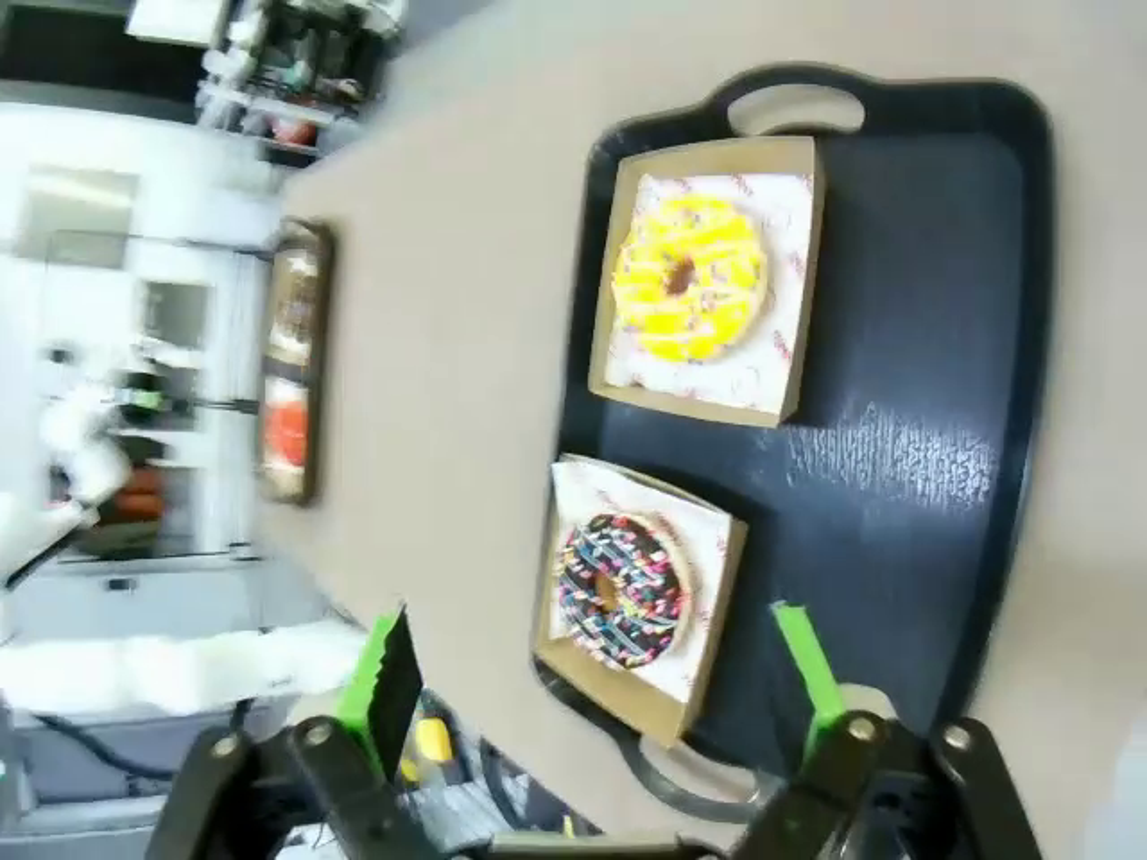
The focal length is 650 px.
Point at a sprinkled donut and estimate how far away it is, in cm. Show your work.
Pixel: (622, 574)
Edge pixels: (621, 515), (621, 667)
Size in the image = 667 − 515 = 152 px
Actual size ≈ 9.0 cm
Depth = focal length × actual size ÷ size in the image = 650 × 9.0 ÷ 152 = 38.5 cm
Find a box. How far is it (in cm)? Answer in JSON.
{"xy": [758, 160], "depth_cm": 31.2}
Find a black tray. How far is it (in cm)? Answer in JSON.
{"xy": [882, 500], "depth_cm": 29.0}
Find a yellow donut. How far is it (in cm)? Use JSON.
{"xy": [690, 285], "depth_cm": 32.9}
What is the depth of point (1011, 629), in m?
0.241
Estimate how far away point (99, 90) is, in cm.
284.1
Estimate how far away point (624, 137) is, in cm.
38.4
